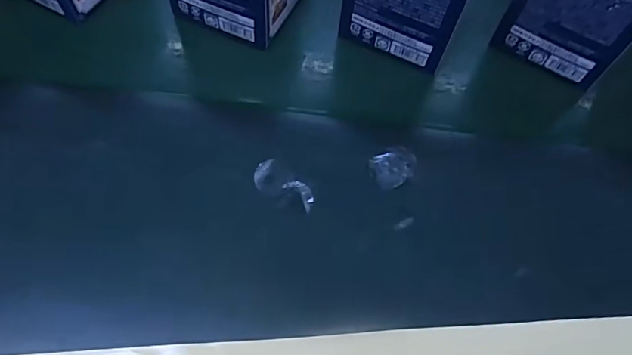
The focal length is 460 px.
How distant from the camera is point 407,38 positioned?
1.078 ft

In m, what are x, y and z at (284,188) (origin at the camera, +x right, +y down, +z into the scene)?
(-0.020, 0.007, 0.295)

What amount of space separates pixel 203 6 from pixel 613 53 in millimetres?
284

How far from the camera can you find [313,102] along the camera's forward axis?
1.405 feet

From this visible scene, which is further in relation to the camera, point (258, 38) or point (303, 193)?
point (258, 38)

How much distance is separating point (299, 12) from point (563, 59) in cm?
20.9

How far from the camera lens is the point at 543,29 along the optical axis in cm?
32.7

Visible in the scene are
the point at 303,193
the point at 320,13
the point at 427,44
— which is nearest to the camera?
the point at 303,193

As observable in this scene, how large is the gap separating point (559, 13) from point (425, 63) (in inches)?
3.62

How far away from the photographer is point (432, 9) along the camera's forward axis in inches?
11.77

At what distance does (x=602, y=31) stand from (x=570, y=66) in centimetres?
3.5

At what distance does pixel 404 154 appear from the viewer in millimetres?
309

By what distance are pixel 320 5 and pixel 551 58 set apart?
18.6 cm

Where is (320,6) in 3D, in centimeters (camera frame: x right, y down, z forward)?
(0.4, -14.5, 39.3)

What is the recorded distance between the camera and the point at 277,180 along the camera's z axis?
295 mm

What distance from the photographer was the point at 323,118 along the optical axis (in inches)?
16.96

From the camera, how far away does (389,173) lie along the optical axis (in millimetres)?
300

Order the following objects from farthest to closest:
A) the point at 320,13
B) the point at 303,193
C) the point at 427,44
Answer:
the point at 320,13, the point at 427,44, the point at 303,193

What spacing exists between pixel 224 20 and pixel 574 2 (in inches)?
9.28

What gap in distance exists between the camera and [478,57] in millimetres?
379

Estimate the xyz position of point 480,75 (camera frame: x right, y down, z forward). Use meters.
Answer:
(0.137, -0.085, 0.386)

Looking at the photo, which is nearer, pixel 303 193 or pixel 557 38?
pixel 303 193

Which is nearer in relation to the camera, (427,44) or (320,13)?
(427,44)
